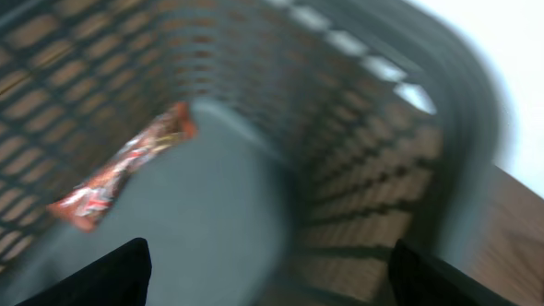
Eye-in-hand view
Given the point at column 65, row 59 and the point at column 373, row 122, the farther one from the lens is the point at column 373, row 122.
In the depth comparison of the point at column 149, row 299 and the point at column 325, row 29, the closer one is the point at column 325, row 29.
The photo places the point at column 134, row 11 at a depth of 252mm.
